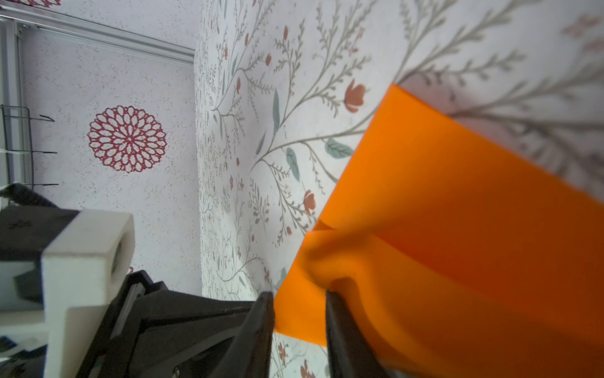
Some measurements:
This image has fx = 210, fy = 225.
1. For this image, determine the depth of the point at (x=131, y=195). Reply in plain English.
The point at (x=131, y=195) has a depth from the camera of 581 mm.
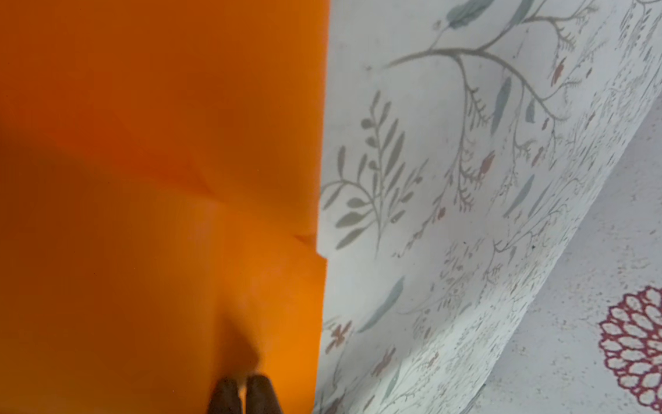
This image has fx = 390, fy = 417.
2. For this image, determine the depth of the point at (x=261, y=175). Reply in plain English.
The point at (x=261, y=175) has a depth from the camera of 70 mm.
